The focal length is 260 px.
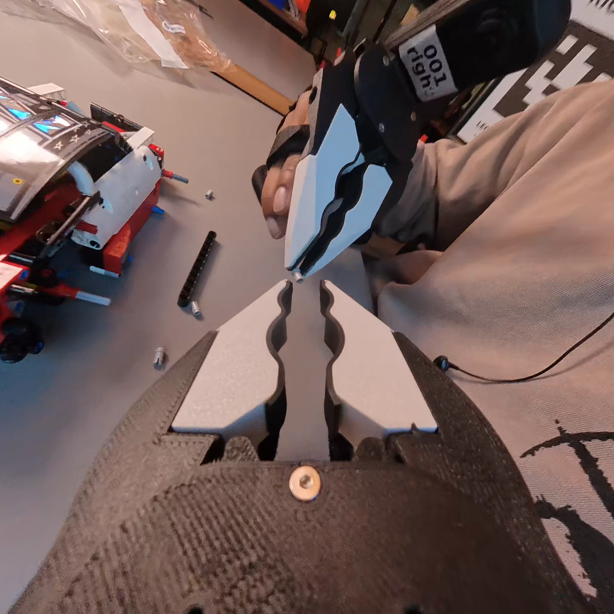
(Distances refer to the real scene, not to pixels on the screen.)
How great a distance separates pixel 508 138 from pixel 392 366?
0.335m

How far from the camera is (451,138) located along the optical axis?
0.622m

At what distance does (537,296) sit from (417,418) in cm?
18.3

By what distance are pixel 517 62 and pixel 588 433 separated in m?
0.201

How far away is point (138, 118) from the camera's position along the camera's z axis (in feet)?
0.987

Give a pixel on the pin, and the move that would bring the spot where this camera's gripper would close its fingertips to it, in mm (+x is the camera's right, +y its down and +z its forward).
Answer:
[298,276], offset (-5, -4, 2)

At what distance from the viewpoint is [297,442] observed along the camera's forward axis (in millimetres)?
169

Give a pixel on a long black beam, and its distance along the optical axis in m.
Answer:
[197, 269], 0.207 m

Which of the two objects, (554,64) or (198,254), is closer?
(198,254)

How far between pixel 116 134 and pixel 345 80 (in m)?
0.145

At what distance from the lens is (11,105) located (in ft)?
0.422

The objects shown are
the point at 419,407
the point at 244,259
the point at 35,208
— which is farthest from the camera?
the point at 244,259

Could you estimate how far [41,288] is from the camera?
5.33 inches

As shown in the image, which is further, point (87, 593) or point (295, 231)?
point (295, 231)

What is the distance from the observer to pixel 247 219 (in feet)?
0.939

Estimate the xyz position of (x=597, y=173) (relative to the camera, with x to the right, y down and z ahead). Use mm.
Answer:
(217, -99, 192)

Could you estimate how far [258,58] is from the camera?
66.9cm

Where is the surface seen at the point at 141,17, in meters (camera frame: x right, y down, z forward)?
(-0.247, -0.432, 0.384)

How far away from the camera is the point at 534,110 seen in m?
0.266
